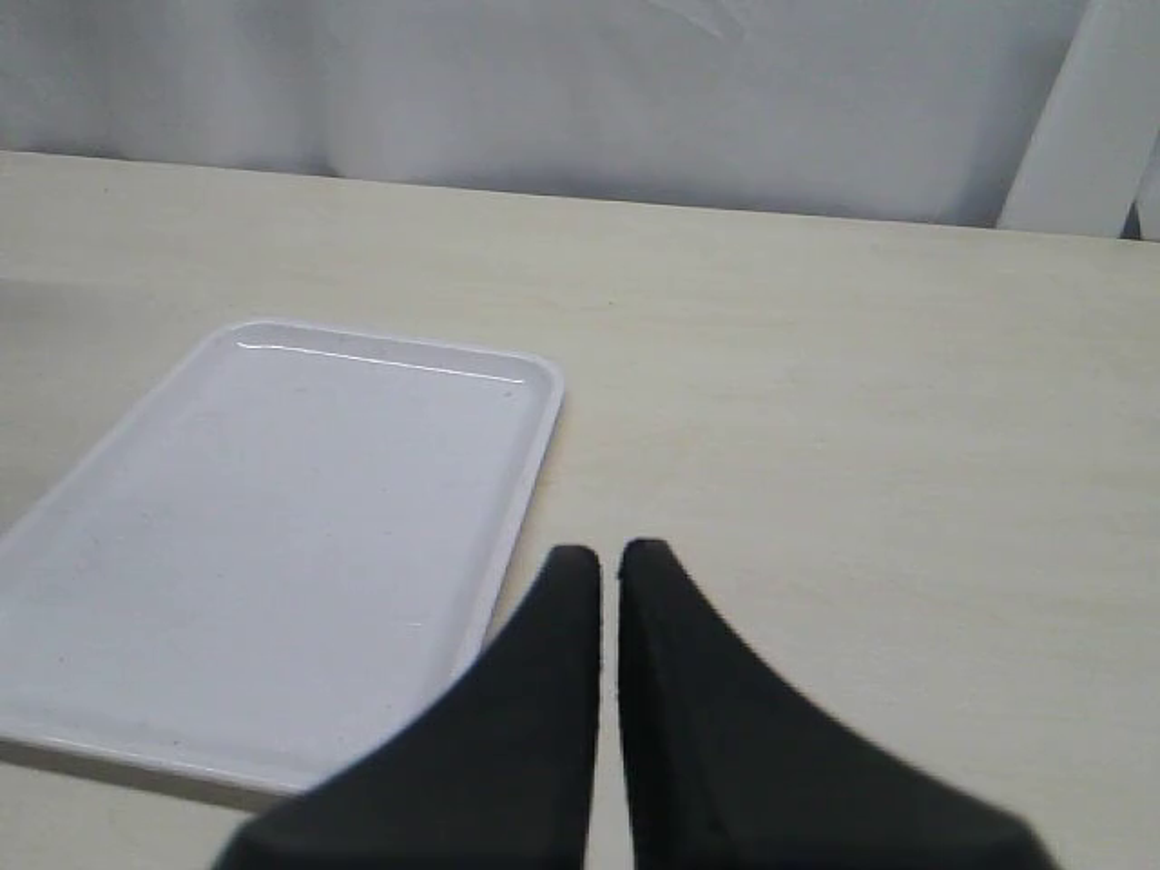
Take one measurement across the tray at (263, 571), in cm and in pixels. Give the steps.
Physical size ≈ 20.4 cm
Edge pixels: (37, 505), (496, 593)
Apparent size = √((496 − 37)² + (593 − 505)²) = 467 px
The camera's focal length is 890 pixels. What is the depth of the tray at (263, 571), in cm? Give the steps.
Distance from the camera = focal length × physical size ÷ apparent size = 890 × 20.4 ÷ 467 = 38.9 cm
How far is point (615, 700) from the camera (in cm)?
11.6
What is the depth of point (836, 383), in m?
0.487
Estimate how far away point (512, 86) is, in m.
0.638
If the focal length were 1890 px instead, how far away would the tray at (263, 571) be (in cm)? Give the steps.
Distance from the camera = focal length × physical size ÷ apparent size = 1890 × 20.4 ÷ 467 = 82.6 cm
